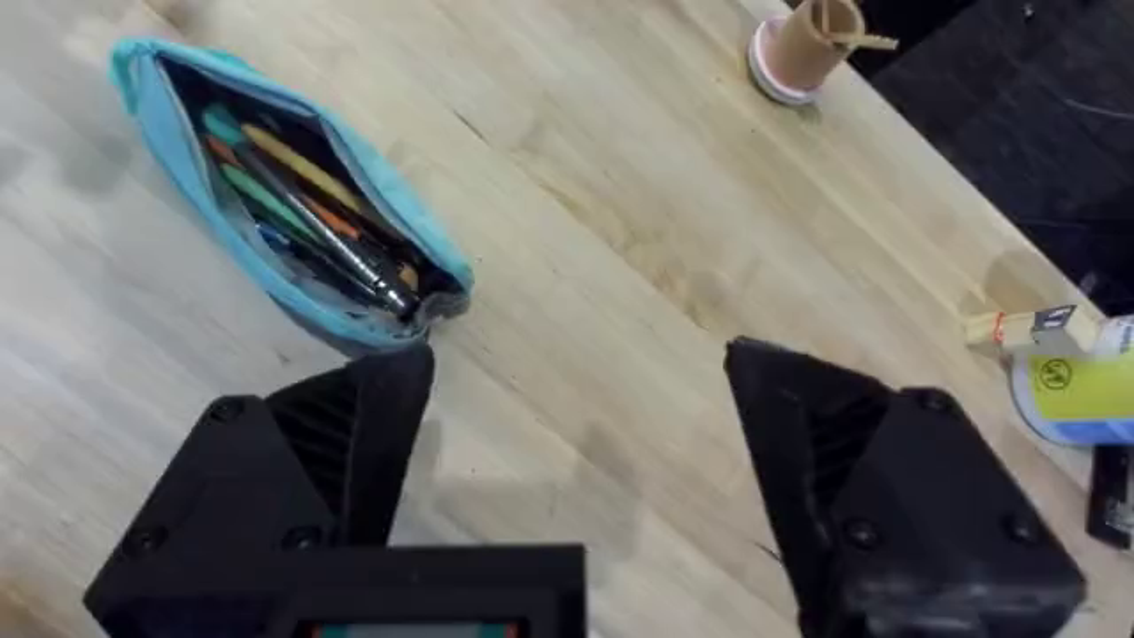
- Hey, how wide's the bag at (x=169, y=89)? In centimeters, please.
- That'd be about 9.5 centimeters.
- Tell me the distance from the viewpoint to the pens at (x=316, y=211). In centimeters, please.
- Looks like 39.8 centimeters.
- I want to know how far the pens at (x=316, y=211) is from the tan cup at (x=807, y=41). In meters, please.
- Looks like 0.398 meters.
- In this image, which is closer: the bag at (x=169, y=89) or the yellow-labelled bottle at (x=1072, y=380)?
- Should be the bag.
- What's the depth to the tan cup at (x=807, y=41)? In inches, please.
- Around 20.5 inches.
